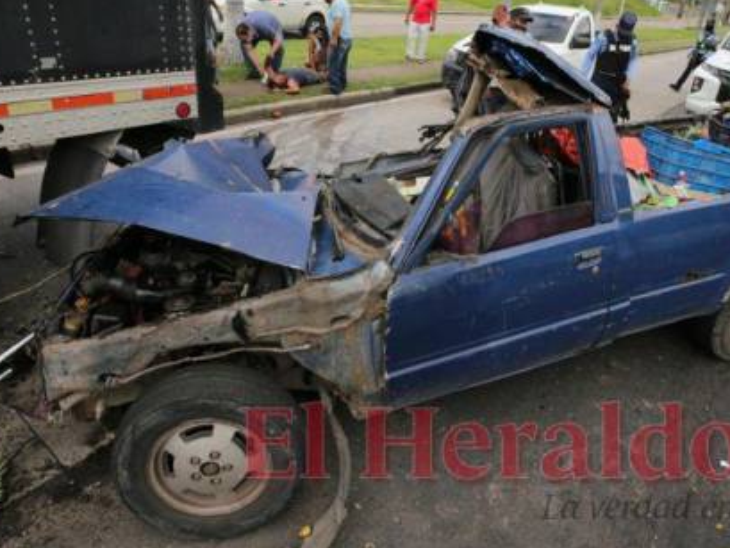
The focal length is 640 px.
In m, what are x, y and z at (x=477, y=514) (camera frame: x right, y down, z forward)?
(0.52, 1.10, 2.93)

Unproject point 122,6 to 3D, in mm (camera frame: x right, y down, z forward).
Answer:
(-1528, -1700, 4107)

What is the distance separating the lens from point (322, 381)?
2.89 meters

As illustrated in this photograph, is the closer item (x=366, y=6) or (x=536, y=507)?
(x=536, y=507)

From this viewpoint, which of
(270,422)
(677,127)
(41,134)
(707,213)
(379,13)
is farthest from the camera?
(379,13)

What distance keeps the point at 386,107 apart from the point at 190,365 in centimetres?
856

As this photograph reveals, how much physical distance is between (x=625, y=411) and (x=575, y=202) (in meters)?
1.28

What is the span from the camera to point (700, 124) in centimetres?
515

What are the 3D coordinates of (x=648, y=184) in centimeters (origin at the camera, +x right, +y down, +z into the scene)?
(168, -53, 360)

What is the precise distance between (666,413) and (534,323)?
3.89 feet

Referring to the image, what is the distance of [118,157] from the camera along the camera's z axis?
5025 millimetres

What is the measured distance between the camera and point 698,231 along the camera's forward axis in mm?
3225

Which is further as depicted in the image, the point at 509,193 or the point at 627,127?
the point at 627,127

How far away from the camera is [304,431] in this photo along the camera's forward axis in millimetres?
2797

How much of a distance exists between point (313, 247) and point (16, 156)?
13.1 feet

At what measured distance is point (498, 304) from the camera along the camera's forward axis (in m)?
2.84

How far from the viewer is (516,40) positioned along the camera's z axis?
305cm

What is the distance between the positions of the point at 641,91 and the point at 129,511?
46.1 feet

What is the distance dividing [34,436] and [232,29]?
942cm

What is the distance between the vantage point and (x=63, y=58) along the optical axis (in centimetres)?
395

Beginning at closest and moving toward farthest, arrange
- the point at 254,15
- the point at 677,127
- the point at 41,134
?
the point at 41,134, the point at 677,127, the point at 254,15

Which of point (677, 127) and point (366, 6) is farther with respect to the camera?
point (366, 6)

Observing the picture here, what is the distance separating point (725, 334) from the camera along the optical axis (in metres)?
3.78
